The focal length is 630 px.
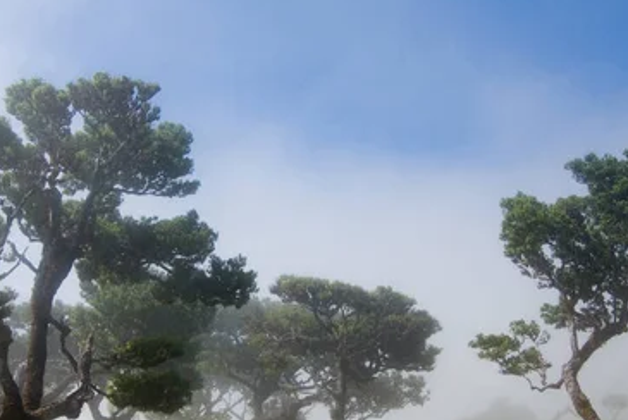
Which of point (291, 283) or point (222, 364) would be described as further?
point (222, 364)

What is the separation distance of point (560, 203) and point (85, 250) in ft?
112

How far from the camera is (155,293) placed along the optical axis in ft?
122

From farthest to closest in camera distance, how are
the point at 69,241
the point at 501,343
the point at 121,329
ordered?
the point at 121,329 → the point at 501,343 → the point at 69,241

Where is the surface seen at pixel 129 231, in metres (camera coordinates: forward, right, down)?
(36.60, -10.90, 1.28)

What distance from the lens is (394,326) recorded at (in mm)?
65989

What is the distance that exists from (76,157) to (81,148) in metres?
0.91

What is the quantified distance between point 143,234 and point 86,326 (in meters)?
29.3

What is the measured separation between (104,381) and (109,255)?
4223 centimetres

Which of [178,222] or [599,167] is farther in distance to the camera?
[599,167]

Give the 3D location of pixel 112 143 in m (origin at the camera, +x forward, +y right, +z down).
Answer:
(35.60, -11.54, -3.78)

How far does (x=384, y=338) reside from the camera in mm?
66451

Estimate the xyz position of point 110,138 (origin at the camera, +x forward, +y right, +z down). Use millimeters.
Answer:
(35454, -11584, -4054)

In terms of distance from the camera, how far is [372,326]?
6509 cm

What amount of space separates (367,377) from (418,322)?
8252 mm

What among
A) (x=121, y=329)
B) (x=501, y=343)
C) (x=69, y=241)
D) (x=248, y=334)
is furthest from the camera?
(x=248, y=334)

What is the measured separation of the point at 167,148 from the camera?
36143 millimetres

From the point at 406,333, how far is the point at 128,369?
37.9 meters

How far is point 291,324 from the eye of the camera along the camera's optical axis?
67958 millimetres

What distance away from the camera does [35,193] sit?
35.4 m

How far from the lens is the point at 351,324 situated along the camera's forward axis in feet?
211

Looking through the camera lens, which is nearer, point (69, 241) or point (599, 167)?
point (69, 241)

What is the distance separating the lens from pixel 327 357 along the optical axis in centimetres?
7488
